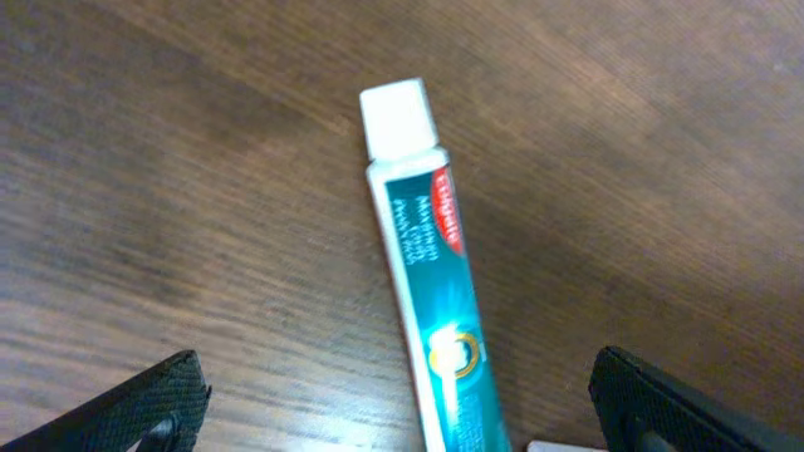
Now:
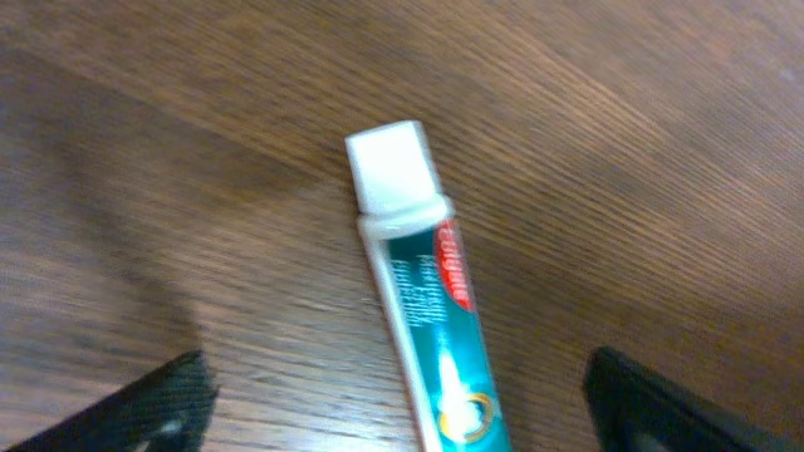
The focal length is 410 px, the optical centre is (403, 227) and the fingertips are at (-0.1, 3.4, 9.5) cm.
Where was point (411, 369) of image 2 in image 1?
[405, 305]
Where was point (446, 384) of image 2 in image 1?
[437, 323]
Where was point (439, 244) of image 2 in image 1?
[436, 191]
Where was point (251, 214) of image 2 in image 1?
[271, 157]
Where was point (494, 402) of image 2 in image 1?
[480, 345]
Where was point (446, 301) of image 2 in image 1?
[440, 244]
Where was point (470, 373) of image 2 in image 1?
[459, 314]
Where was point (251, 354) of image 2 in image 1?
[265, 286]
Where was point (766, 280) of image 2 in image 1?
[754, 266]
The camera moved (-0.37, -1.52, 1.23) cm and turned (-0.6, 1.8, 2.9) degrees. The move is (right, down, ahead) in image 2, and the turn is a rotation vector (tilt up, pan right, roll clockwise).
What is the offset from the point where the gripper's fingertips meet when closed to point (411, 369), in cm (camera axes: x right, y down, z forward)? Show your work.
Match in image 1: (405, 305)
Lens distortion: small
With the camera's turn undone = (405, 305) rotated by (0.6, -1.8, -2.9) degrees = (396, 301)
Shift in y = 301 − 369 = -68 px
Pixels from centre = 301 − 227 = 74 px
Depth = (focal length × move down − pixels from centre × move ahead) / shift = (410 × (-1.52) − 74 × 1.23) / (-68) = (-623.2 − 91.02) / (-68) = -714.22 / (-68) = 10.5 cm
Right of the camera = (x − centre x) × depth / focal length = (411 − 403) × 10.5 / 410 = 0.2 cm
Down from the camera = (y − centre y) × depth / focal length = (369 − 227) × 10.5 / 410 = 3.6 cm
Offset = (right, down, depth) − fingertips = (0.2, 3.6, 10.5) − (-0.1, 3.4, 9.5) = (0.3, 0.2, 1.0) cm
Would closing now pinch that exact spot? maybe
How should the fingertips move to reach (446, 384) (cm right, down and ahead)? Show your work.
Match in image 1: (437, 323)
Lens distortion: small
With the camera's turn undone = (437, 323) rotated by (0.6, -1.8, -2.9) degrees = (429, 317)
Shift in y = 317 − 384 = -67 px
Pixels from centre = 317 − 227 = 90 px
Depth = (focal length × move down − pixels from centre × move ahead) / shift = (410 × (-1.52) − 90 × 1.23) / (-67) = (-623.2 − 110.7) / (-67) = -733.9 / (-67) = 11.0 cm
Right of the camera = (x − centre x) × depth / focal length = (446 − 403) × 11.0 / 410 = 1.2 cm
Down from the camera = (y − centre y) × depth / focal length = (384 − 227) × 11.0 / 410 = 4.2 cm
Offset = (right, down, depth) − fingertips = (1.2, 4.2, 11.0) − (-0.1, 3.4, 9.5) = (1.3, 0.8, 1.5) cm
Would closing now pinch that exact spot? maybe
